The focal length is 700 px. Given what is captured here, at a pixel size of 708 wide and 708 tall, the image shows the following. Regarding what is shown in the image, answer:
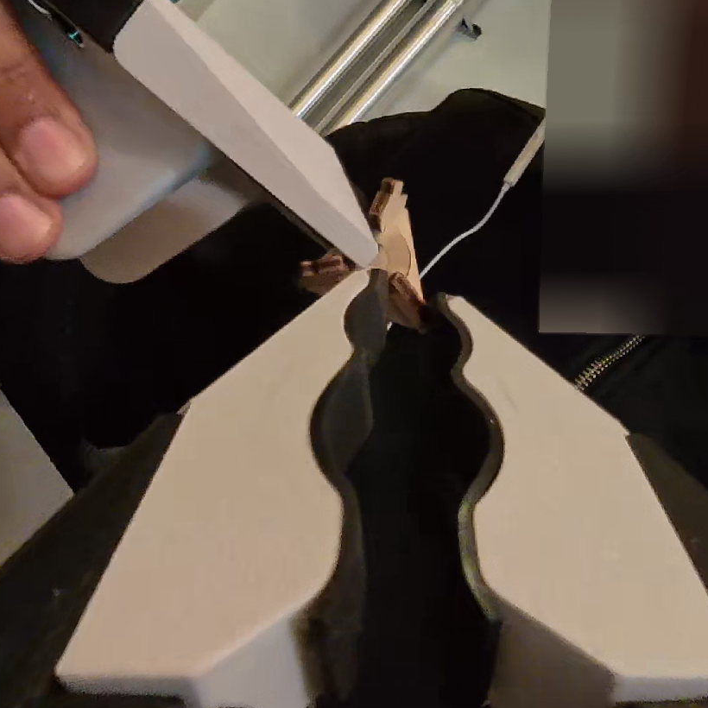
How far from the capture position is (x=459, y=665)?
279 mm

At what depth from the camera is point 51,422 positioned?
36.5 centimetres

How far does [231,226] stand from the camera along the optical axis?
38.3 cm

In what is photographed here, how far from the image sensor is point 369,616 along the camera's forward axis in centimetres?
29.8

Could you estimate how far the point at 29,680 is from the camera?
6.7cm

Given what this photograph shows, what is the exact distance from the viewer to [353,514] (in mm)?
81
